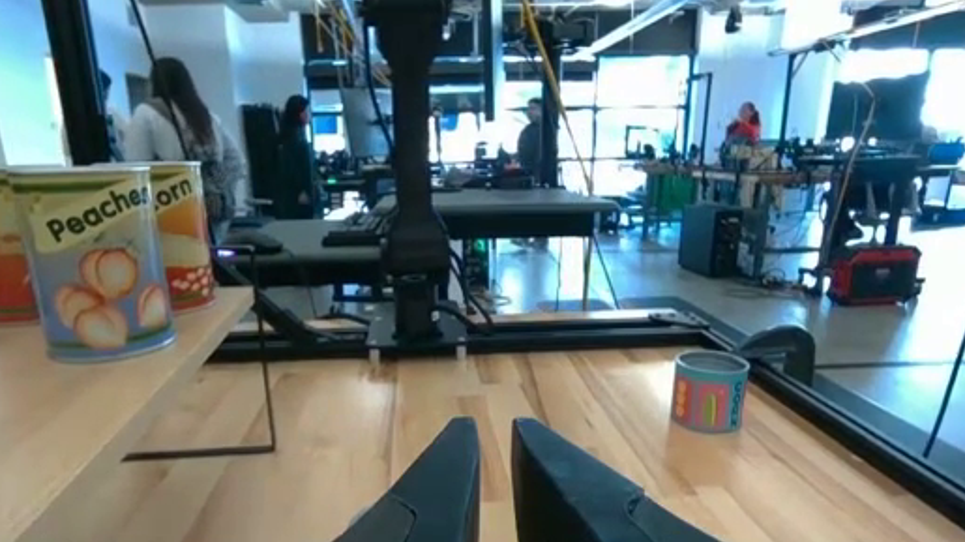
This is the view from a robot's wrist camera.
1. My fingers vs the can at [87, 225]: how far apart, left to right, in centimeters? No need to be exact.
left by 19 cm
